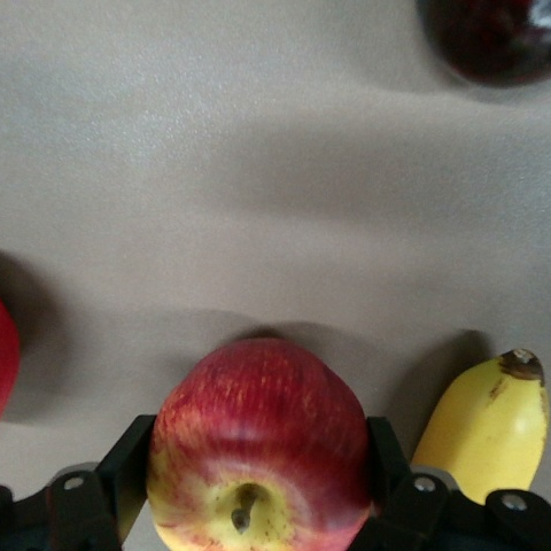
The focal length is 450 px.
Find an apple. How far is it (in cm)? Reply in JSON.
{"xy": [258, 452], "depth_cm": 12.1}
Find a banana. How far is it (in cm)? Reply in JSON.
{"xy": [486, 431], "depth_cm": 15.3}
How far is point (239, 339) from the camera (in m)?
0.181
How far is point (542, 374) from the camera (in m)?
0.155
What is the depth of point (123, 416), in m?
0.194
